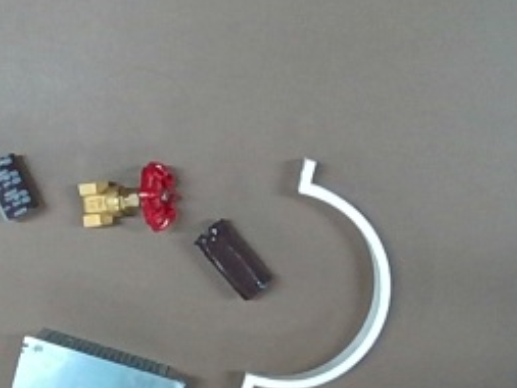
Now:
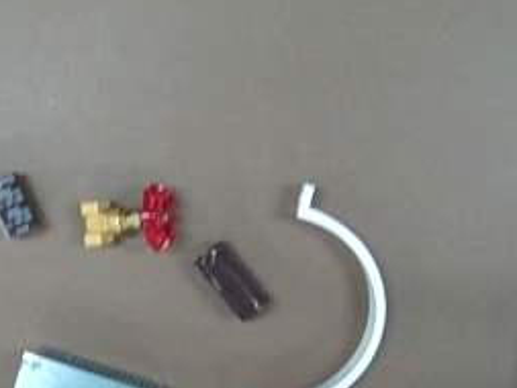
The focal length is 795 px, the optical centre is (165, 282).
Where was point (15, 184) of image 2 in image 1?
[12, 166]
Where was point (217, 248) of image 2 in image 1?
[218, 226]
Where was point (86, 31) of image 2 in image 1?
[80, 8]
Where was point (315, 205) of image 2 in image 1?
[317, 180]
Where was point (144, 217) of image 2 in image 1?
[142, 196]
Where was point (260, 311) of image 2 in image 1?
[263, 289]
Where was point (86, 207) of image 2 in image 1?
[85, 187]
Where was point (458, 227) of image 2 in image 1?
[465, 200]
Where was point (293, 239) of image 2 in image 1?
[295, 216]
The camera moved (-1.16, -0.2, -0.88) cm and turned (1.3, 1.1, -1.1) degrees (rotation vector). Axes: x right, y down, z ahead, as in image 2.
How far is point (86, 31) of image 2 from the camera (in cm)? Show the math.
In image 1: (80, 8)
Lens distortion: small
Corrected for the turn = (80, 8) rotated by (-1.3, -1.1, 1.1) degrees = (70, 26)
Parallax in x = 70 - 86 = -16 px
Pixels from centre = 70 - 165 = -95 px
Depth = (focal length * move right - pixels from centre * move ahead) / parallax = (795 * (-1.16) - (-95) * (-0.88)) / (-16) = (-922.2 - 83.6) / (-16) = -1005.8 / (-16) = 62.9 cm
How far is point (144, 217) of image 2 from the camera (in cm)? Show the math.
In image 1: (142, 196)
Lens distortion: small
Corrected for the turn = (142, 196) rotated by (-1.3, -1.1, 1.1) degrees = (128, 214)
Parallax in x = 128 - 144 = -16 px
Pixels from centre = 128 - 165 = -37 px
Depth = (focal length * move right - pixels from centre * move ahead) / parallax = (795 * (-1.16) - (-37) * (-0.88)) / (-16) = (-922.2 - 32.56) / (-16) = -954.76 / (-16) = 59.7 cm
